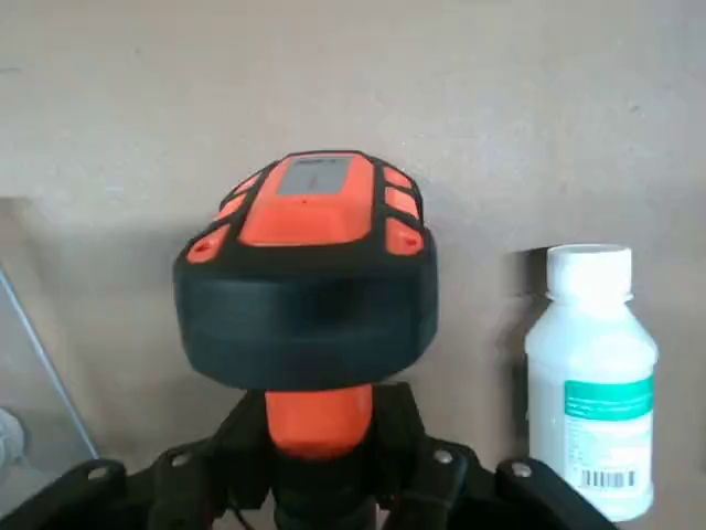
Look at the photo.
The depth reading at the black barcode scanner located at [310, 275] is 3.0 inches.
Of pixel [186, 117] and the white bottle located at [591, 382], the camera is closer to the white bottle located at [591, 382].
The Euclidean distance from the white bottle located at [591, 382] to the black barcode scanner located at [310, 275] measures 4.9 inches.
